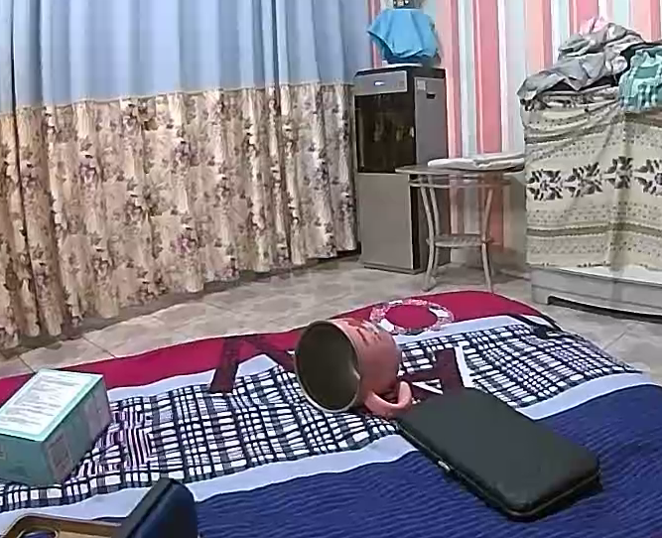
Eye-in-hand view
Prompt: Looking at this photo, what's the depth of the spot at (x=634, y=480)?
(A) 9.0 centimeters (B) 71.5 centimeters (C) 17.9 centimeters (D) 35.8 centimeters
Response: D

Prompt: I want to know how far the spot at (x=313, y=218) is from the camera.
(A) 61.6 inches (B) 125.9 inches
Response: B

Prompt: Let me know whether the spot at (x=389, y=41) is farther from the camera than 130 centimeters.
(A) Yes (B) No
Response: A

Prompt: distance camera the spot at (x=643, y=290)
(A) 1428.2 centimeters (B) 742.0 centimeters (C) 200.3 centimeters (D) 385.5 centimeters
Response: C

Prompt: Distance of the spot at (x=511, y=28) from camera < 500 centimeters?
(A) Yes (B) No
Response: A

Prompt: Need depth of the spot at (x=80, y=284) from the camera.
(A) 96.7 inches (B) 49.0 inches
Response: A

